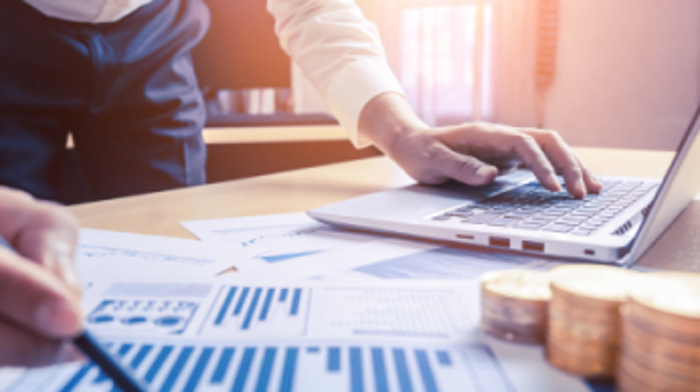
Can you tell me whether the document with bar chart @ column 278, row 382 or the laptop keyboard @ column 551, row 209 is closer to the camera? -> the document with bar chart
How far does the white paper sheet @ column 403, row 263 lie from the point of view of this shot? -> 44.9 cm
